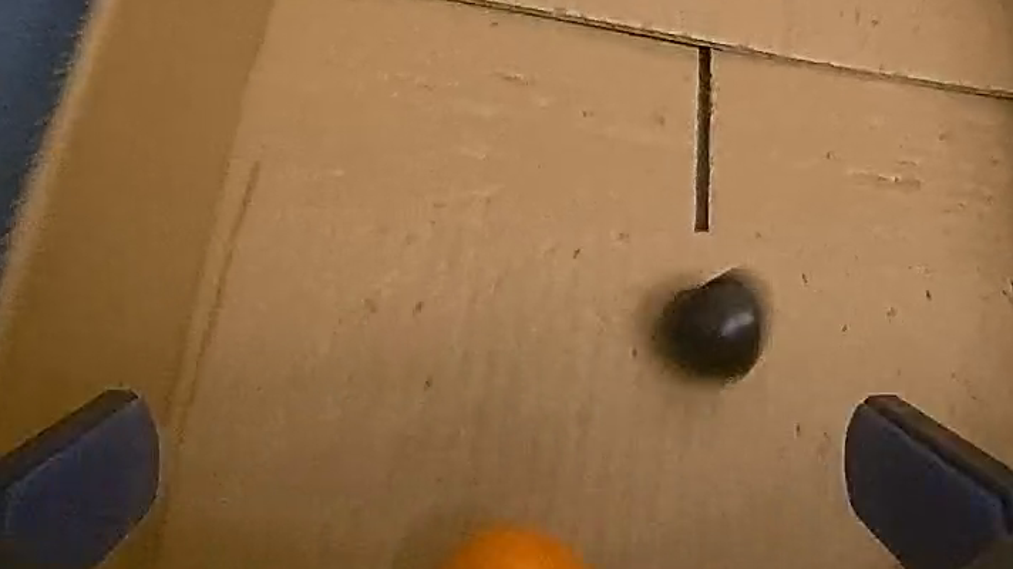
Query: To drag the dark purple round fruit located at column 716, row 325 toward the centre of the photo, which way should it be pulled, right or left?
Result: Left
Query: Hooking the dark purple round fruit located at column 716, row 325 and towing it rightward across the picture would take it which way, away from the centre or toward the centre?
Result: Away from the centre
